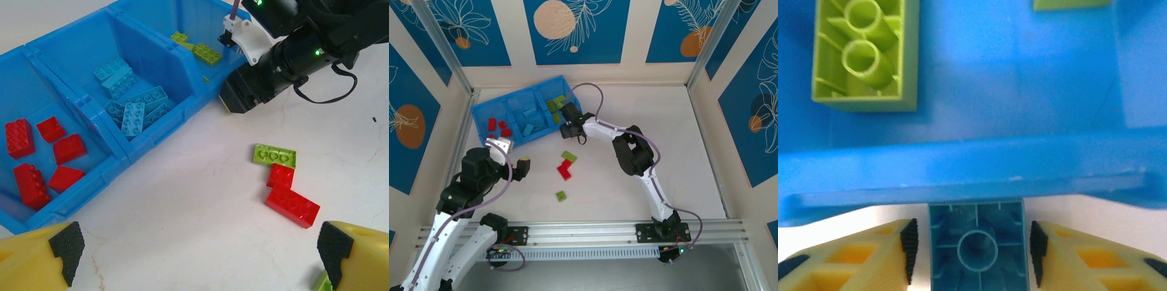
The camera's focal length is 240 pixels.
The forward offset of the green brick located at [275, 155] from the gripper's fingertips along the approach axis is 26.2 centimetres.
The horizontal offset in the image from the tool tip to the green brick located at [275, 155] is 12.3 centimetres to the right.
